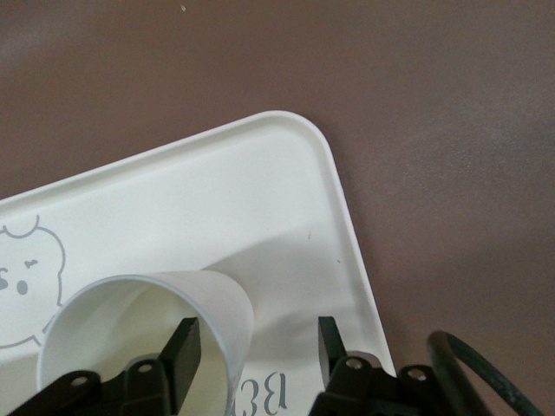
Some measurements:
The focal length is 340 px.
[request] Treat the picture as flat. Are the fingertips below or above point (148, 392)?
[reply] Above.
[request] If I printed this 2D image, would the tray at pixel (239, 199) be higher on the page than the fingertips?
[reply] Yes.
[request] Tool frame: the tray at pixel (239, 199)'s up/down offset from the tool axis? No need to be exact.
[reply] Up: 6 cm.
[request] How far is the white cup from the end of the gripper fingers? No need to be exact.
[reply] 7 cm.
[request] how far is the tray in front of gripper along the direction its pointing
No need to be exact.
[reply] 5 cm.
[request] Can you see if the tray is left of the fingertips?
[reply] Yes.
